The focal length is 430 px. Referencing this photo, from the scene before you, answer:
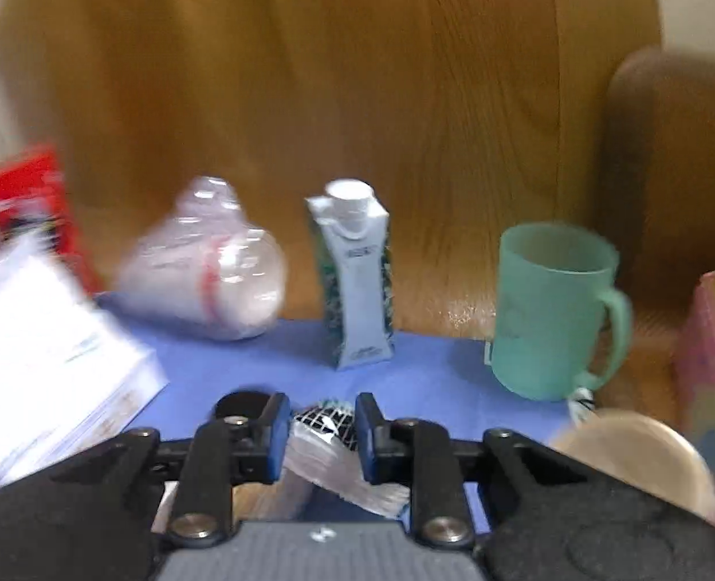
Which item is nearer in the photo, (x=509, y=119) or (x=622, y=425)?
(x=622, y=425)

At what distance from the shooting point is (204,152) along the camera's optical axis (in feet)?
1.029

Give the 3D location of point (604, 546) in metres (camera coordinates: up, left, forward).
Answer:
(-0.038, -0.038, 0.047)

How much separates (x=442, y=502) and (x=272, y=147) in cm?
28.5

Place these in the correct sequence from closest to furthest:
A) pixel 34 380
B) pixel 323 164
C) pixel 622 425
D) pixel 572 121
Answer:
pixel 622 425 → pixel 34 380 → pixel 572 121 → pixel 323 164

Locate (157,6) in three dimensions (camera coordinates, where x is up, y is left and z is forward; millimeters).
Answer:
(240, 161, 266)

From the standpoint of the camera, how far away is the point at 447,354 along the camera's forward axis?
0.287 meters

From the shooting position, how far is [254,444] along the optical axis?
8.6 cm

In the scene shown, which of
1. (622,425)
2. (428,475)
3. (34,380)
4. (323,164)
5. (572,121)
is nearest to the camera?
(428,475)

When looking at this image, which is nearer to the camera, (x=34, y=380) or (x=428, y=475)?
(x=428, y=475)

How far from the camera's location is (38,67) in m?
0.322

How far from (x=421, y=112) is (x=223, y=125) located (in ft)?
0.496

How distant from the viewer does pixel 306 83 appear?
0.892ft

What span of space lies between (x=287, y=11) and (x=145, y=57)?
136mm

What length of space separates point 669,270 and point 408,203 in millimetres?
189

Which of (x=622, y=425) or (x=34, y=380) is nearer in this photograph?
(x=622, y=425)

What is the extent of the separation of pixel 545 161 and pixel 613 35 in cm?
10.5

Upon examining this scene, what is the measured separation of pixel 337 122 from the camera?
0.280 meters

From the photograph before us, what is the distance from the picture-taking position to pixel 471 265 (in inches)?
11.57

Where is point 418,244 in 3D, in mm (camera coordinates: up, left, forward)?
(33, -44, 300)

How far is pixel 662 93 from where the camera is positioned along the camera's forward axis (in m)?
0.190

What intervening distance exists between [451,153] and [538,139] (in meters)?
0.061

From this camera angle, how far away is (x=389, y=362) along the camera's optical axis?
28.6 cm
